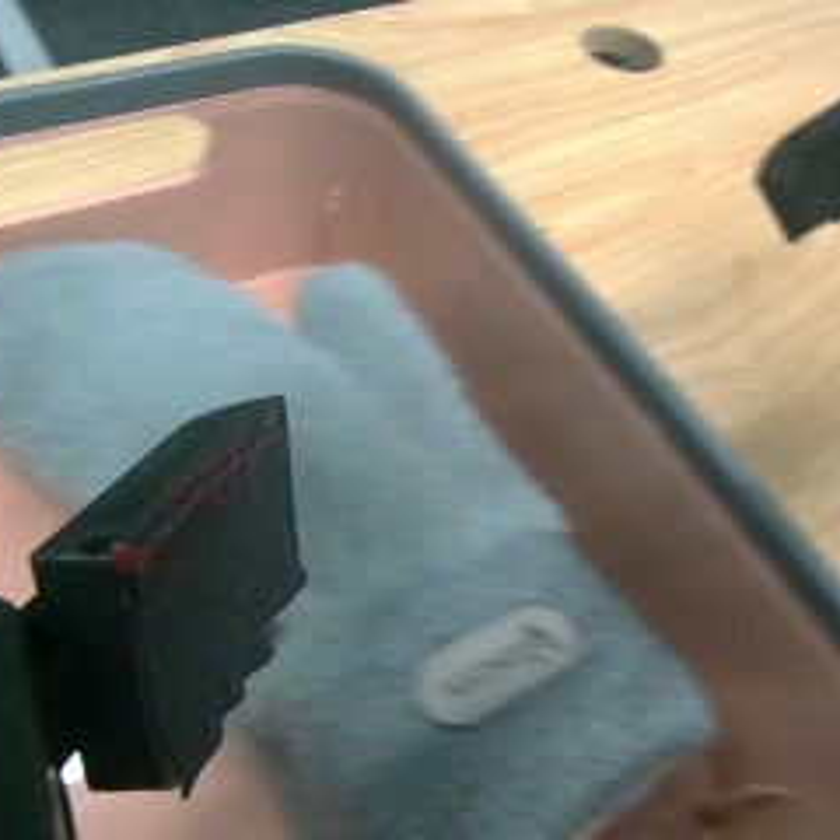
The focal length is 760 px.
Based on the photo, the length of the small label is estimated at 3.7 cm.
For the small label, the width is 1.6 cm.
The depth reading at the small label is 15.6 cm.
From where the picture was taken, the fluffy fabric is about 18.5 cm away.
